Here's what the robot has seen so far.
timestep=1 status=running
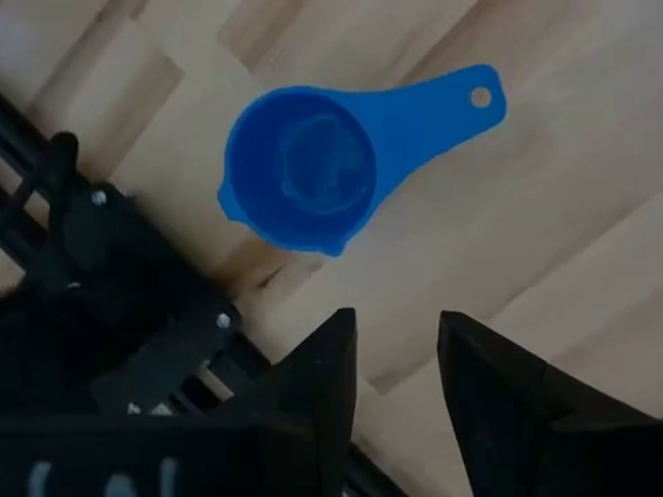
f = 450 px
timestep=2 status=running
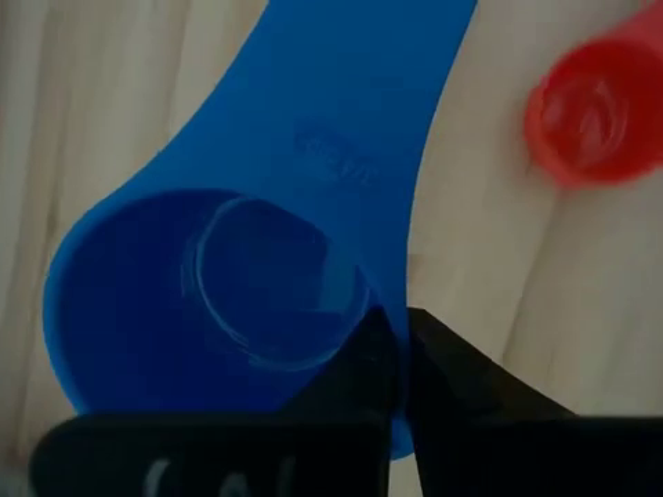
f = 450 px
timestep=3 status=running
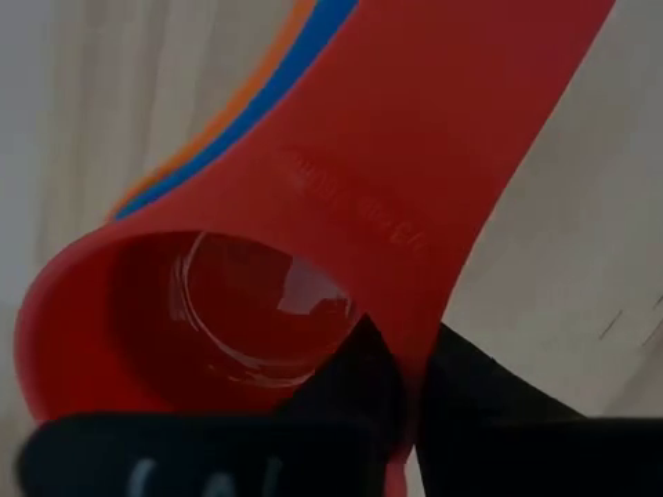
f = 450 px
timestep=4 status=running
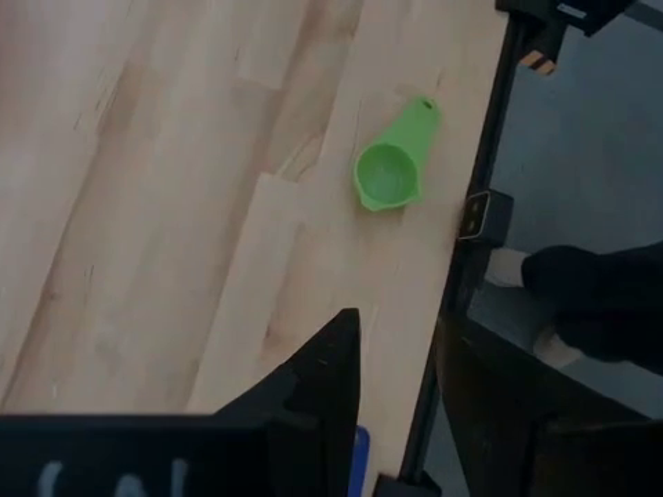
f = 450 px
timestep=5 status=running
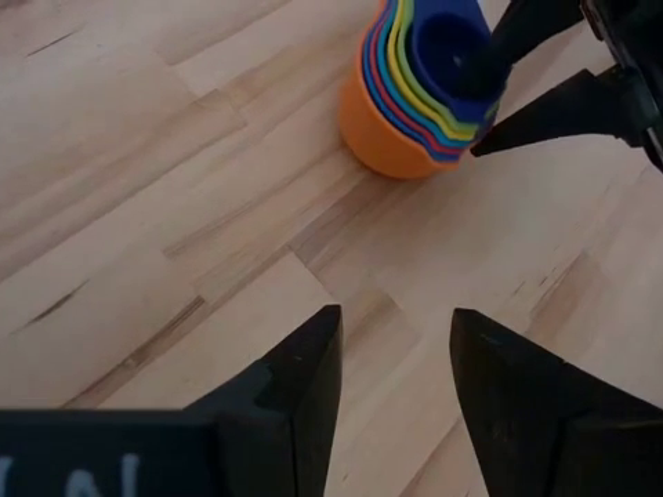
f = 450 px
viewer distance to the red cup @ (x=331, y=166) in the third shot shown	8 cm.
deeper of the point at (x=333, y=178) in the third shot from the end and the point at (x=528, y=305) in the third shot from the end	The point at (x=528, y=305) in the third shot from the end.
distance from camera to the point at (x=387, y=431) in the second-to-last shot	40 cm.
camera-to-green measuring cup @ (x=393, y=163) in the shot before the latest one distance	41 cm.
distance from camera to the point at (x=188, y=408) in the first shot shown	32 cm.
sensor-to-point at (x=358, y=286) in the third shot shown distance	8 cm.
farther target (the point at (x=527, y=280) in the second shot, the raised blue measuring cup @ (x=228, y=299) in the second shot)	The point at (x=527, y=280) in the second shot.
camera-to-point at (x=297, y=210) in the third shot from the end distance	8 cm.
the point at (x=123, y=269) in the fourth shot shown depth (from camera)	39 cm.
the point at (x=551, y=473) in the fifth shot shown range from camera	6 cm.
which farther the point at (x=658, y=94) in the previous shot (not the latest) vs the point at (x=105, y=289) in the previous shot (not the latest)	The point at (x=658, y=94) in the previous shot (not the latest).
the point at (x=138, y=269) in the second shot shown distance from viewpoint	12 cm.
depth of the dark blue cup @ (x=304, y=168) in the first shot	26 cm.
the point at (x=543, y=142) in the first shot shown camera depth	23 cm.
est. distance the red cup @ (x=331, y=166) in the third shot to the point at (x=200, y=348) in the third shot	8 cm.
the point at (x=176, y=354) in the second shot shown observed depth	13 cm.
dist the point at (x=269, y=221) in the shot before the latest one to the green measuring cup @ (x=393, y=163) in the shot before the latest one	12 cm.
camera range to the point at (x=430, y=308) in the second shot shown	29 cm.
